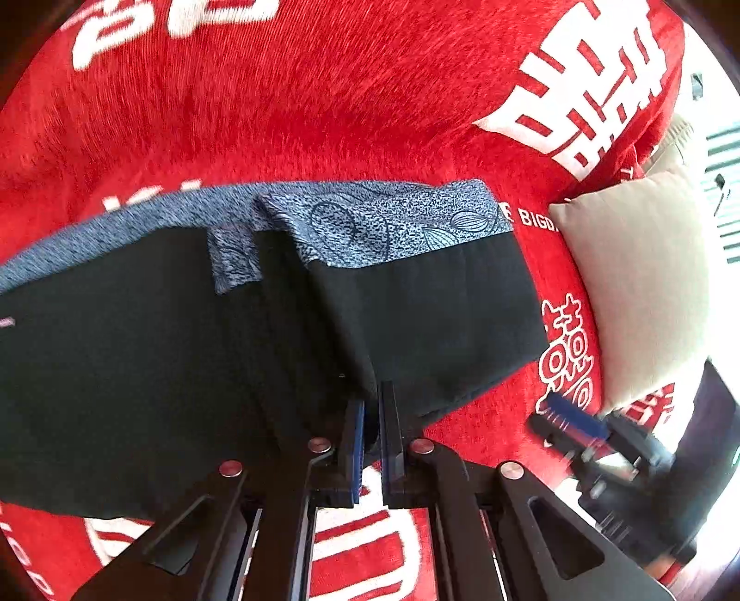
Find a red blanket and give the pixel.
=> x=324, y=102
Point to the black pants.
=> x=139, y=361
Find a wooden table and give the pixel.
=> no wooden table in this image
Is a blue-grey patterned waistband in the frame? (yes/no)
=> yes
